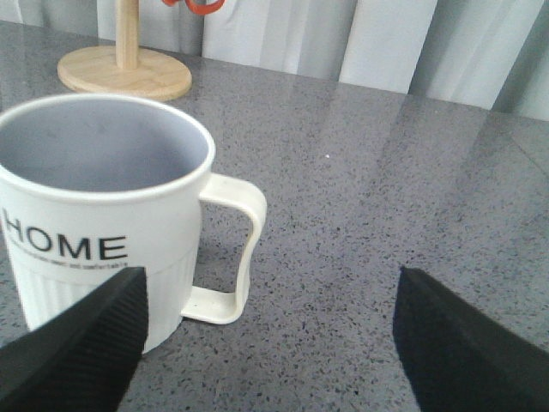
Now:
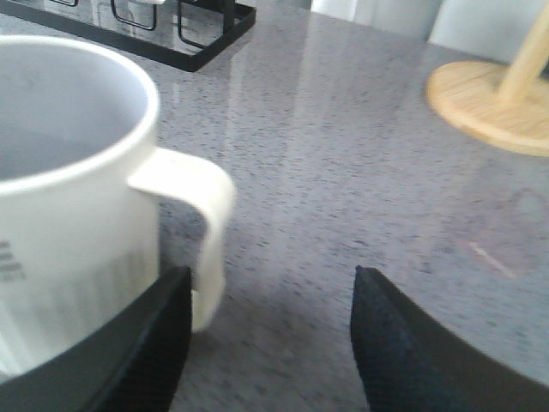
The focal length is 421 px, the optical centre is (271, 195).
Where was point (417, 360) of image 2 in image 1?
on the gripper
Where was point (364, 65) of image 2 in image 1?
[10, 53]
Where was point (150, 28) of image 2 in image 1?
out of view
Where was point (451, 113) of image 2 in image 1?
[66, 79]
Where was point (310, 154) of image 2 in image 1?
out of view
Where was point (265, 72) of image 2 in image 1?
out of view
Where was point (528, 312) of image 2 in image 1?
hidden
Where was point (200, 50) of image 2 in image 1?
out of view
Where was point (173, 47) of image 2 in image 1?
out of view
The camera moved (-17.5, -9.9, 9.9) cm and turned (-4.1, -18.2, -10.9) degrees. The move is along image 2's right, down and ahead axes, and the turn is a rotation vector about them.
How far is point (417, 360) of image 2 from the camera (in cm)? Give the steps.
Same point in image 1: it moves with the camera, so can't triangulate
Estimated depth ≈ 7.2 cm
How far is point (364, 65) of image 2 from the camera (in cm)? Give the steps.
Same point in image 1: (10, 53)
Lens distortion: small
Corrected for the turn = (10, 53) rotated by (4.1, 18.2, 10.9) degrees = (194, 7)
Disparity in x = 194 - 364 = -170 px
Pixels from centre = 194 - 271 = -77 px
Depth = (focal length · move right - pixels from centre · move ahead) / disparity = (421 · (-17.5) - (-77) · 9.9) / (-170) = (-7367.5 - (-762.3)) / (-170) = -6605.2 / (-170) = 38.9 cm
